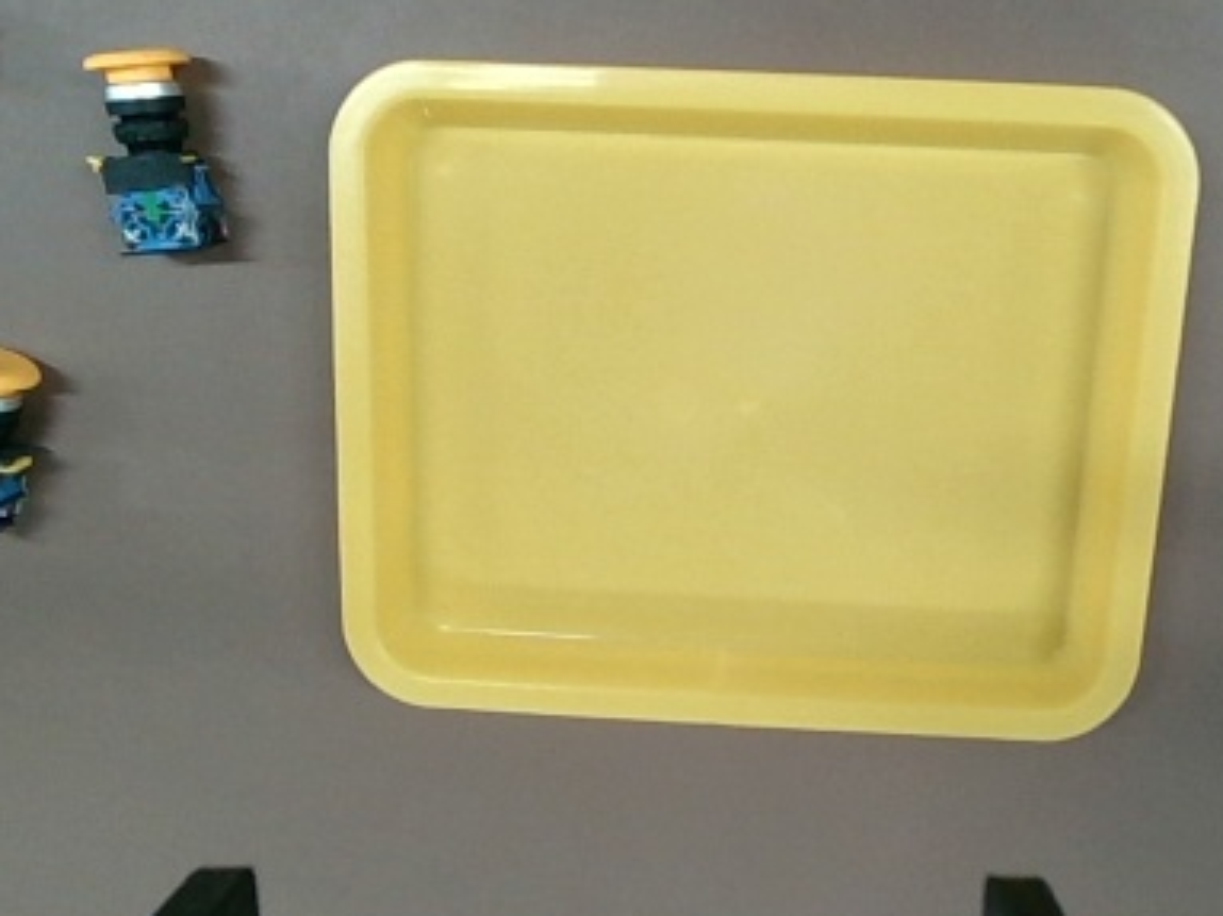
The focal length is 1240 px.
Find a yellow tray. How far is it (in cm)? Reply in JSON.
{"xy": [755, 387], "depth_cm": 52.2}
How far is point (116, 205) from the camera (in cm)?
49.0
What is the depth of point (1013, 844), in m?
0.564
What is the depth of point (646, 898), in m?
0.578
